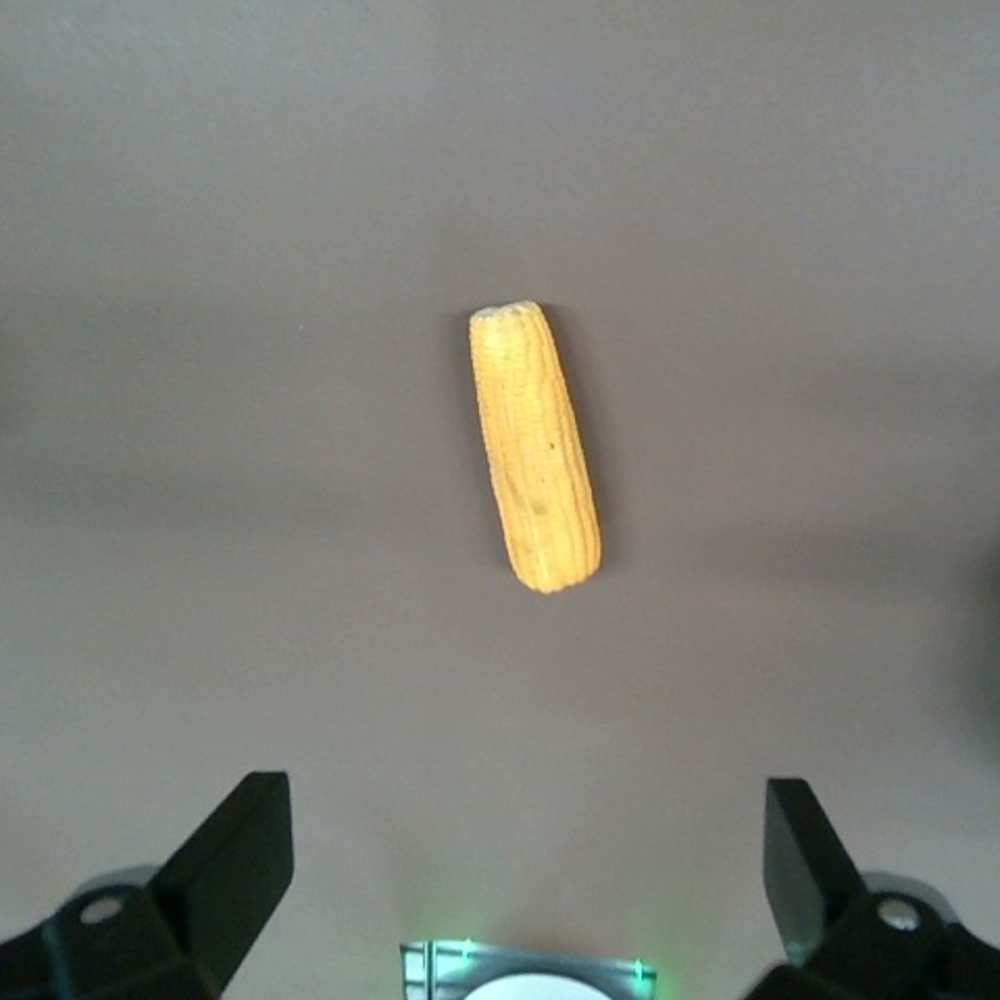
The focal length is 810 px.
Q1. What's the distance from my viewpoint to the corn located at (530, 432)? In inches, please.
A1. 15.8 inches

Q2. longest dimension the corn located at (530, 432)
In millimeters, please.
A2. 149 millimeters

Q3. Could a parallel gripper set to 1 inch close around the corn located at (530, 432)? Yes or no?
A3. no

